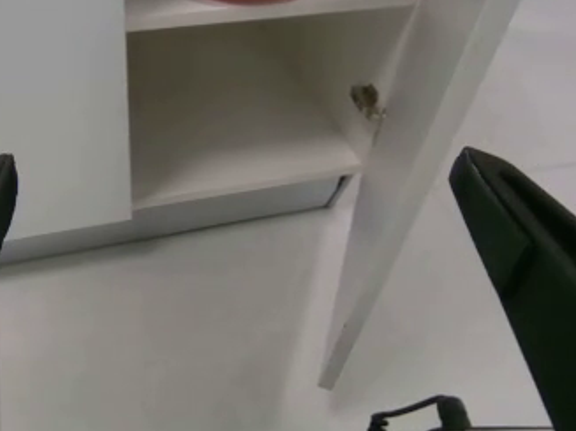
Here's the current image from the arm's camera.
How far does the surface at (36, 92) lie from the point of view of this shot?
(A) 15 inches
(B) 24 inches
(B) 24 inches
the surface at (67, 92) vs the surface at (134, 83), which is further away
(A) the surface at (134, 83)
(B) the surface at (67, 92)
(A) the surface at (134, 83)
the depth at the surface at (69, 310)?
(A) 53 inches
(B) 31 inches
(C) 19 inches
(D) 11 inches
(B) 31 inches
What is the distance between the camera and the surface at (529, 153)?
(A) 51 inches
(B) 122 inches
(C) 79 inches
(A) 51 inches
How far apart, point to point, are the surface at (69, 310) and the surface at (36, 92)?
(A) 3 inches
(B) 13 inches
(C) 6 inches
(B) 13 inches
